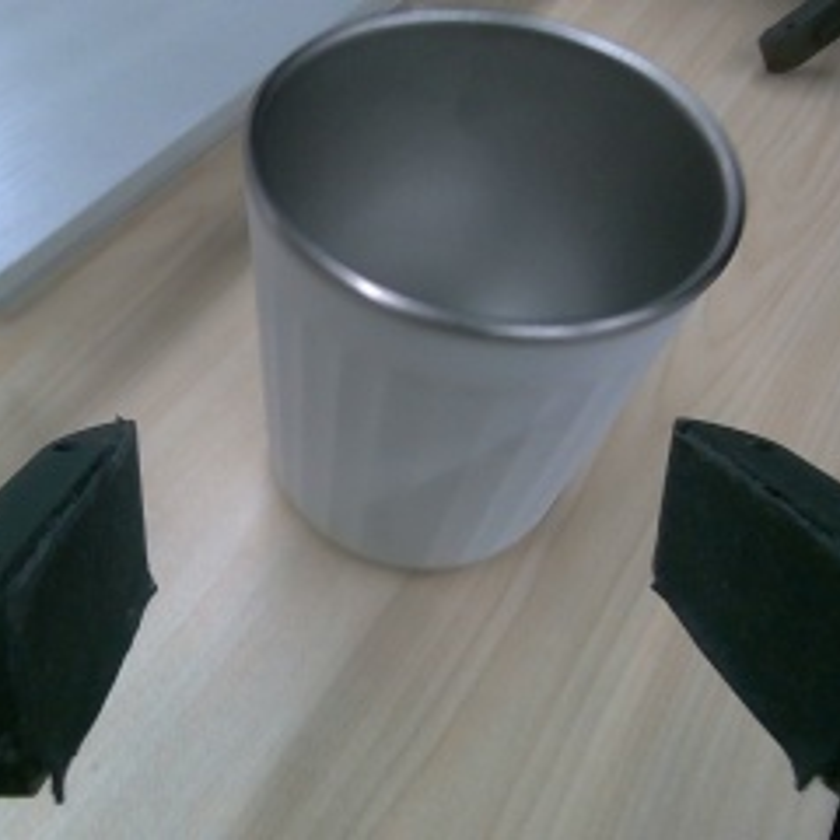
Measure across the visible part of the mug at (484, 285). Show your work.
Real size ≈ 7.7 cm
Opposite edges: (256, 301), (717, 270)
Apparent size = √((717 - 256)² + (301 - 270)²) = 462 px
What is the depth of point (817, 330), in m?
0.248
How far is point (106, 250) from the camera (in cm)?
24.9
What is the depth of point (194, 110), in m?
0.280
